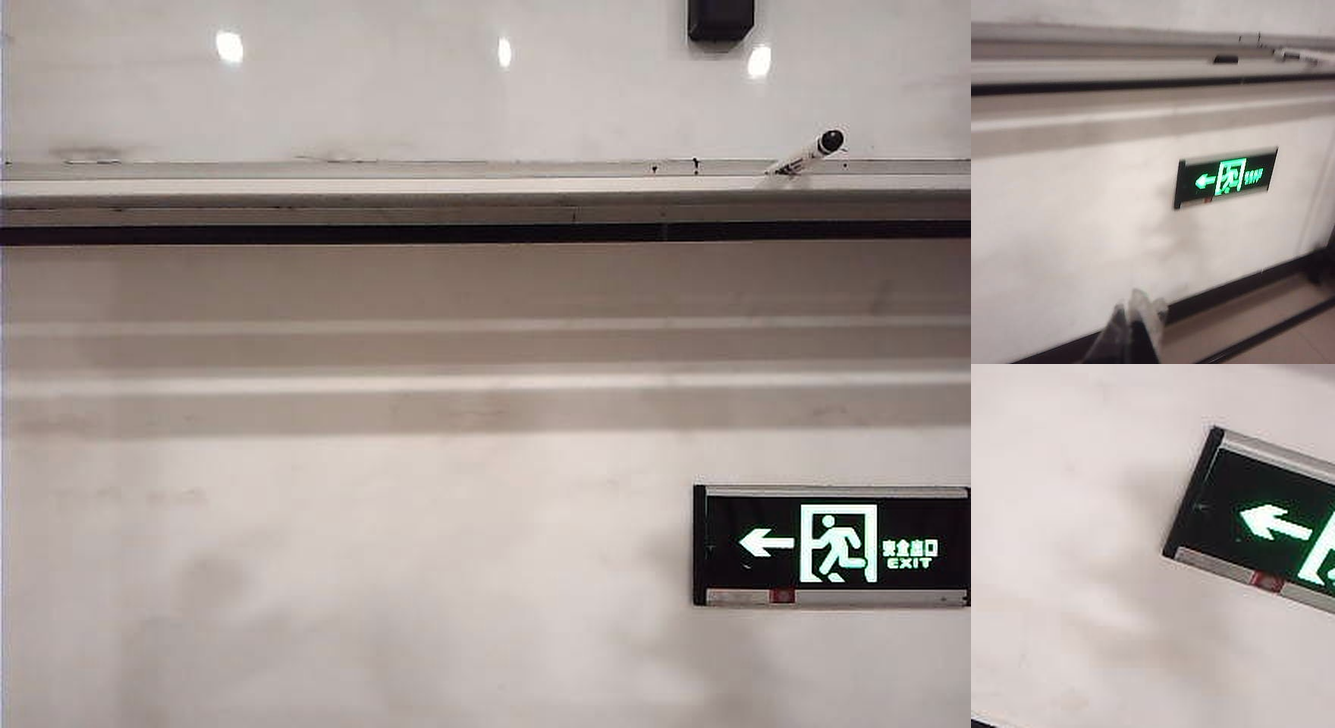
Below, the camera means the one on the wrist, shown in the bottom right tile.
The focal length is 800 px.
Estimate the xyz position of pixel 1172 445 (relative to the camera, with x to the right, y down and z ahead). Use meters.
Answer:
(0.018, -0.098, 0.811)

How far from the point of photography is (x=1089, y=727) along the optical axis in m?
1.10

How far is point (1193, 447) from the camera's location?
80.9 centimetres

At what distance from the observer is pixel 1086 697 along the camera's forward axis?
3.469 ft

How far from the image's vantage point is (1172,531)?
0.87m

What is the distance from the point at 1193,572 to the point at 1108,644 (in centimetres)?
16.2

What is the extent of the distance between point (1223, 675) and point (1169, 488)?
0.28 meters

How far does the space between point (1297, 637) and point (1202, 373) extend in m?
0.34

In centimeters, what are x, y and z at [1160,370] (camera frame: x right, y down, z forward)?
(0.5, -16.2, 76.6)

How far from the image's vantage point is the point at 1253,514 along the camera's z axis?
839 millimetres

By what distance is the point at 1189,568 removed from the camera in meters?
0.90

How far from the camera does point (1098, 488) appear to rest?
2.797ft

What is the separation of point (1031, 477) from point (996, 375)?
11.6 centimetres

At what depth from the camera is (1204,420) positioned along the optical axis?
31.14 inches

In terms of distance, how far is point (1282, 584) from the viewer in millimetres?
885

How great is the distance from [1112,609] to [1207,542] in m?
0.16

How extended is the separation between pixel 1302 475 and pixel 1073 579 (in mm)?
289

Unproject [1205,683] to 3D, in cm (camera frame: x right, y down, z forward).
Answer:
(6.7, 17.3, 100.7)
